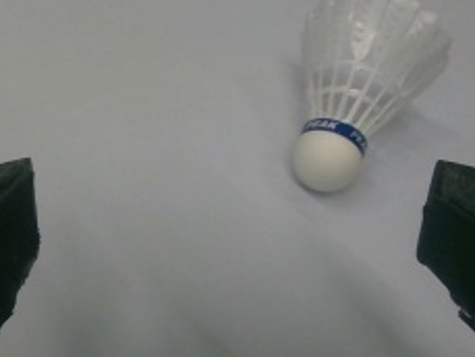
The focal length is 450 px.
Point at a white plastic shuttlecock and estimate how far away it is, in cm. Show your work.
Position in the image: (376, 44)
Edge pixels: (303, 45), (390, 116)
Size in the image = √((390 − 303)² + (116 − 45)²) = 112 px
Actual size ≈ 4.8 cm
Distance = focal length × actual size ÷ size in the image = 450 × 4.8 ÷ 112 = 19.3 cm
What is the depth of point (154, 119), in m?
0.202
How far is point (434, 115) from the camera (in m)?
0.221
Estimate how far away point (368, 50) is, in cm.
17.7
